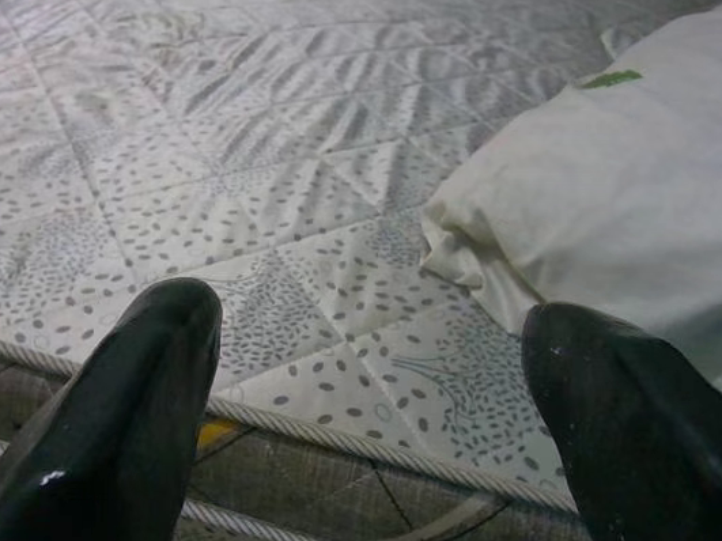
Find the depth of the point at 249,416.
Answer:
I'd say 28.7 centimeters.
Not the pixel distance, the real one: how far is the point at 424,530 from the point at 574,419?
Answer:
Approximately 22.9 centimeters.
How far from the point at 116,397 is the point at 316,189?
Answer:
They're about 39.9 centimeters apart.
